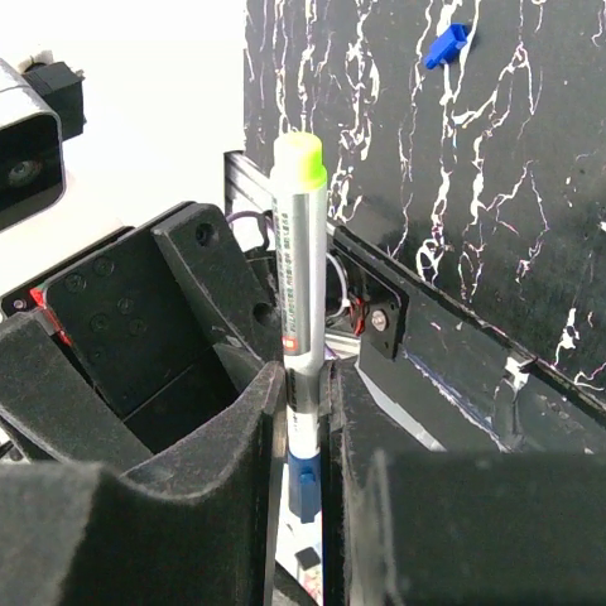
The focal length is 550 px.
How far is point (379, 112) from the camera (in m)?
0.446
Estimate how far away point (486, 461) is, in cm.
3.4
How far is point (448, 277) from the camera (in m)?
0.413
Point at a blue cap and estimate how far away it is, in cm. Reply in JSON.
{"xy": [445, 49], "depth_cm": 35.6}
